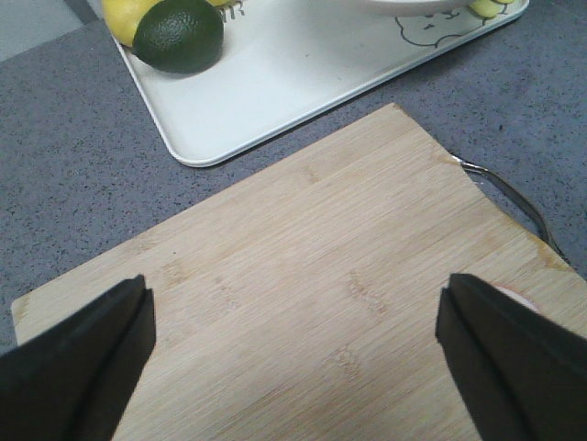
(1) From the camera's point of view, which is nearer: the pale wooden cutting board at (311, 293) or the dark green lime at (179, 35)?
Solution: pale wooden cutting board
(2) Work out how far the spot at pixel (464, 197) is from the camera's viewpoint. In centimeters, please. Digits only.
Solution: 32.0
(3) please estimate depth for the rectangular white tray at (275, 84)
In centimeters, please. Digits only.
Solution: 42.8
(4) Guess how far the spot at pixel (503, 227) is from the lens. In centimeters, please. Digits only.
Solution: 30.4
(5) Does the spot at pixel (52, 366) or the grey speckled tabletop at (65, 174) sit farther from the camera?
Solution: grey speckled tabletop at (65, 174)
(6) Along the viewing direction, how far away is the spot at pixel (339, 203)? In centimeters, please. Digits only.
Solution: 33.0
